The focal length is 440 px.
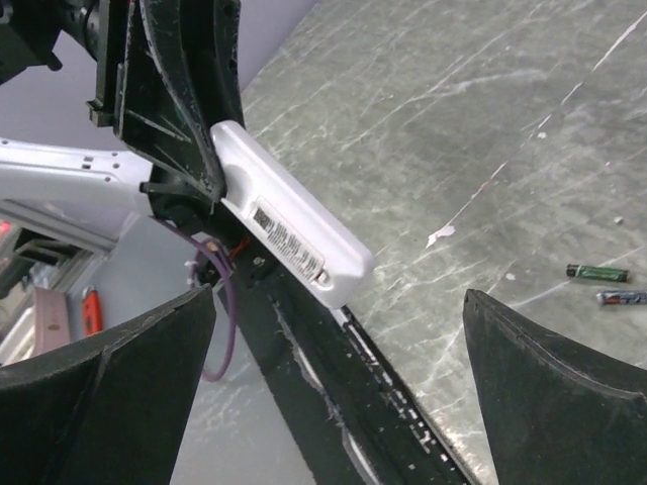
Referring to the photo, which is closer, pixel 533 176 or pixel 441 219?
pixel 533 176

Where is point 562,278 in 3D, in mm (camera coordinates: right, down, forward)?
(194, 29, 341)

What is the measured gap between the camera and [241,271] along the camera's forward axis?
0.58 metres

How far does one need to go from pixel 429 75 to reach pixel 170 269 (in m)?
0.47

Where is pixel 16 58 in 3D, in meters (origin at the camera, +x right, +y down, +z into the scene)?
(-0.218, -0.131, 0.324)

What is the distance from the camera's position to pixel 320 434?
417 millimetres

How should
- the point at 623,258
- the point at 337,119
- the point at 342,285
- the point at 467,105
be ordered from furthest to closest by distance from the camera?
the point at 337,119 → the point at 467,105 → the point at 623,258 → the point at 342,285

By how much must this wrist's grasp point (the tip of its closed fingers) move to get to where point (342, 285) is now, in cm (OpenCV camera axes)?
(0.6, 0.6, 9.8)

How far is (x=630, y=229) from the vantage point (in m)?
0.32

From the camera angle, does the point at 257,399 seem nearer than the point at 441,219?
No

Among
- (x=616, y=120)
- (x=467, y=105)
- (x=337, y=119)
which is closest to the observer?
(x=616, y=120)

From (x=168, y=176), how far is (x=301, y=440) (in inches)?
12.35

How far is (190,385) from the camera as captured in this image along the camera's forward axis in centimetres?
13.0

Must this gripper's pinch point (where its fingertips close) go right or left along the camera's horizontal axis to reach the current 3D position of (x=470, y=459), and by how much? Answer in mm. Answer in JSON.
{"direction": "right", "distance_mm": 111}

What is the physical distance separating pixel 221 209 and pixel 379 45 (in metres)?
0.31

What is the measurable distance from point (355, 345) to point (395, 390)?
0.208 feet

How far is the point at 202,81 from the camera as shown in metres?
0.27

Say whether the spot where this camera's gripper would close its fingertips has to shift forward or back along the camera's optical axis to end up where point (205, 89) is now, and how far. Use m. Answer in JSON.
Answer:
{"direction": "forward", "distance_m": 0.126}

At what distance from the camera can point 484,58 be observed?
0.48 metres

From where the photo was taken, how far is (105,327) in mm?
743

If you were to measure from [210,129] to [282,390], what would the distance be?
30.0 cm

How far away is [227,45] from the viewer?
0.28 metres

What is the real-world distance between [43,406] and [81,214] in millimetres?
819

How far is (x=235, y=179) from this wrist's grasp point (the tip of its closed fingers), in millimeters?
142

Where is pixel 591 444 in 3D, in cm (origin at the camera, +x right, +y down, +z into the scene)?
(4.2, 3.1, 6.5)

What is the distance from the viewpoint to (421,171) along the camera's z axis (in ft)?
1.55

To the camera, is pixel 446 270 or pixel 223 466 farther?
pixel 223 466
